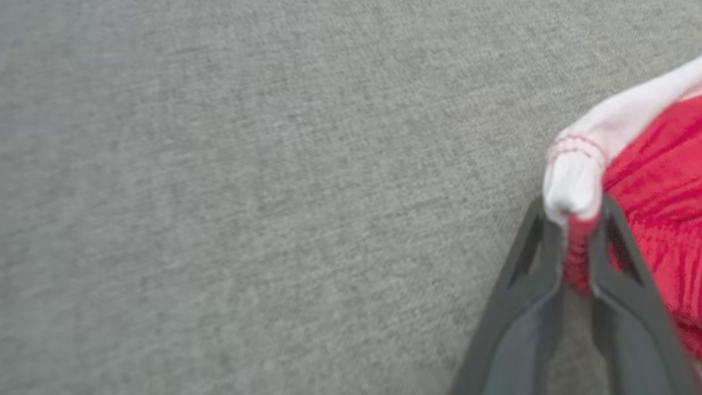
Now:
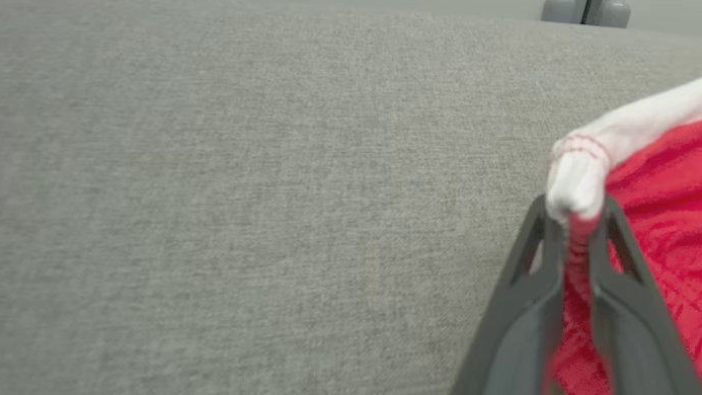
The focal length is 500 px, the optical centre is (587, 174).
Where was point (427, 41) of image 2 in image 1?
out of view
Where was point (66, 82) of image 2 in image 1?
out of view
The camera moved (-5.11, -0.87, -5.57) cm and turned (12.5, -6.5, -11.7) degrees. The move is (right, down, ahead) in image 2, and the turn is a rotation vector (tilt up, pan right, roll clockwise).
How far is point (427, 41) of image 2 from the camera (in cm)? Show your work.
Same point in image 1: out of view, so can't triangulate
Estimated depth ≈ 24.2 cm
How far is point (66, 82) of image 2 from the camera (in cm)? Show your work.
Same point in image 1: out of view, so can't triangulate
Estimated depth ≈ 16.5 cm
